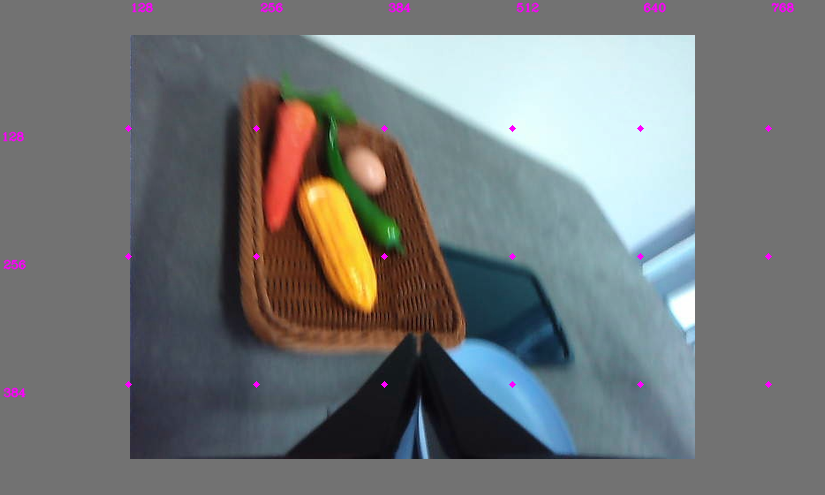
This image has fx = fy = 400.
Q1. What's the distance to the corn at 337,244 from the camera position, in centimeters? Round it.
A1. Approximately 35 centimeters

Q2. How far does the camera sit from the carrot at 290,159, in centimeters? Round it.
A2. Approximately 38 centimeters

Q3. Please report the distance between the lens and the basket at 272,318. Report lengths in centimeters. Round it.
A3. Approximately 25 centimeters

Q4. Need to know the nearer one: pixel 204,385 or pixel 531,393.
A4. Pixel 204,385

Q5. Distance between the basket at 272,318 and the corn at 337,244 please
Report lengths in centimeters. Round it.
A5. Approximately 11 centimeters

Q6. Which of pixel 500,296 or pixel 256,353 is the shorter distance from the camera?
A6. Pixel 256,353

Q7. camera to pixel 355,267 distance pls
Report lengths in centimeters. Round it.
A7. Approximately 34 centimeters

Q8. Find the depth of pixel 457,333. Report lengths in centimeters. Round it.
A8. Approximately 36 centimeters

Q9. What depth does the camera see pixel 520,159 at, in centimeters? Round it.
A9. Approximately 97 centimeters

